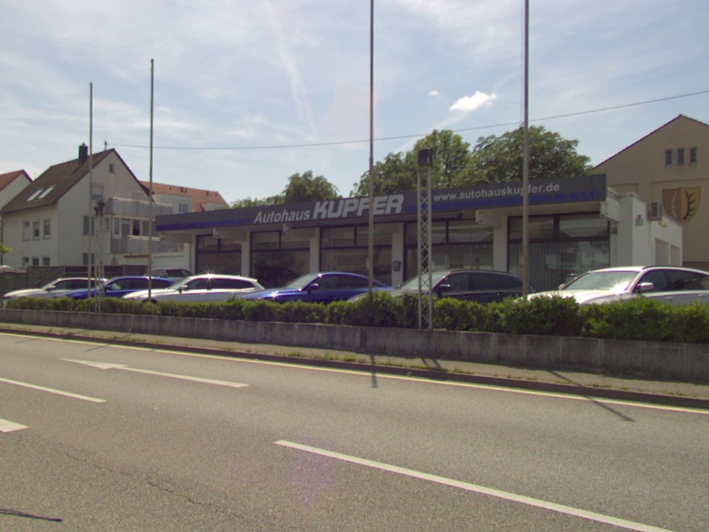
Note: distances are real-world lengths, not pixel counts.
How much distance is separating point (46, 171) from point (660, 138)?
167 ft

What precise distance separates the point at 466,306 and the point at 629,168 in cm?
4610

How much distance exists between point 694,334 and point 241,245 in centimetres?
2285

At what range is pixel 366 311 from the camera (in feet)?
38.0

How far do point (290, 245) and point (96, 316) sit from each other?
44.0 feet

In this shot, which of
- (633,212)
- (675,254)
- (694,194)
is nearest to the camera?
(633,212)

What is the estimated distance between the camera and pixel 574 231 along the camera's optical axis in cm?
2230

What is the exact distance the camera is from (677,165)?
167ft

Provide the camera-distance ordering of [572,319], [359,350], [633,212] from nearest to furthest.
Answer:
[572,319] → [359,350] → [633,212]

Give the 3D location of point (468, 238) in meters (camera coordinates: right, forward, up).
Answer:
(4.49, 26.39, 1.07)

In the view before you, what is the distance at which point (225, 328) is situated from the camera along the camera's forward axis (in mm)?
13625

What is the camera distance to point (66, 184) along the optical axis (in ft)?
152

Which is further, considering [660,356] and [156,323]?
[156,323]

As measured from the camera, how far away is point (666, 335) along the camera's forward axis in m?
8.95

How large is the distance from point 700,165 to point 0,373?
51.6 m

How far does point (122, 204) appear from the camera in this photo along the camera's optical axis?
48.6 m

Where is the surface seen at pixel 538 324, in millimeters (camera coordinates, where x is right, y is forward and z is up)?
(2695, 9915, -844)

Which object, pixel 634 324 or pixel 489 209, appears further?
pixel 489 209

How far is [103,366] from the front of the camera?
10168 millimetres

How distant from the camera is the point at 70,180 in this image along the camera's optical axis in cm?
4686

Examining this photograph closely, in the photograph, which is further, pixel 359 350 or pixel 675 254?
pixel 675 254

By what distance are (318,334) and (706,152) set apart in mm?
46660

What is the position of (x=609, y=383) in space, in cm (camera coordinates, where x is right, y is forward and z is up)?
(300, 806, -138)
